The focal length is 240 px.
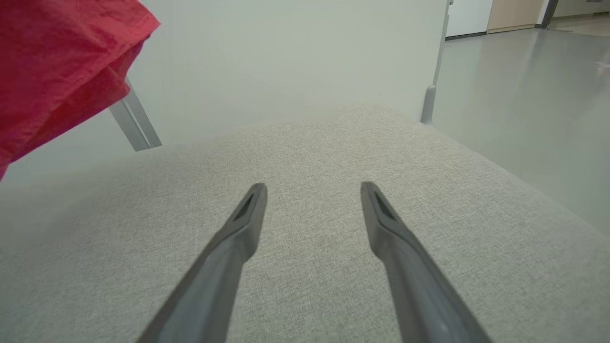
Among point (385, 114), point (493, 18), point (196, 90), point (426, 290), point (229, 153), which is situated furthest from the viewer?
point (493, 18)

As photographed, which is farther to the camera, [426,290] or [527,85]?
[527,85]

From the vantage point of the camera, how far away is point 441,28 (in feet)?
2.511

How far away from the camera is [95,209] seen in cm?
26.6

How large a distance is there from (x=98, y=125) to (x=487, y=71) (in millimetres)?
2850

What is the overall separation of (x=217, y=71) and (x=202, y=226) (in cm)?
53.6

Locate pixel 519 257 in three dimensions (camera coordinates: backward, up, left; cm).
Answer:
(-17.7, -6.8, -16.8)

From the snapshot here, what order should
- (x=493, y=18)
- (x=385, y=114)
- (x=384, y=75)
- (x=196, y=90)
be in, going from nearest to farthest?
1. (x=385, y=114)
2. (x=196, y=90)
3. (x=384, y=75)
4. (x=493, y=18)

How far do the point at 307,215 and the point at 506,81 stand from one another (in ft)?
8.268

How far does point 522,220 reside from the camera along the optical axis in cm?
20.6

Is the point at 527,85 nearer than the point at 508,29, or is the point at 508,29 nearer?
the point at 527,85

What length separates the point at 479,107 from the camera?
1.615m

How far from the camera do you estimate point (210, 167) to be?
31.5 centimetres

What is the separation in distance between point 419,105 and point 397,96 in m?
0.119

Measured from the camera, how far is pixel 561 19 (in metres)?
2.848

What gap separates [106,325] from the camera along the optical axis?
0.163m

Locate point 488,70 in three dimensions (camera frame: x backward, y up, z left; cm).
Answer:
(-215.6, 95.4, -173.1)

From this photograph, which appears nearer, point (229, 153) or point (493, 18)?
point (229, 153)

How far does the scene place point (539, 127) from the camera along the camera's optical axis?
1.296 meters

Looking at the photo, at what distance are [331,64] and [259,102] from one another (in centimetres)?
25.3

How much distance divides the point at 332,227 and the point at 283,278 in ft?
0.208

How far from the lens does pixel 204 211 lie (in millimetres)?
247

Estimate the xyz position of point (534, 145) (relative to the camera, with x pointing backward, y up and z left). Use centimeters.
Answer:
(-118.0, 13.6, -119.6)
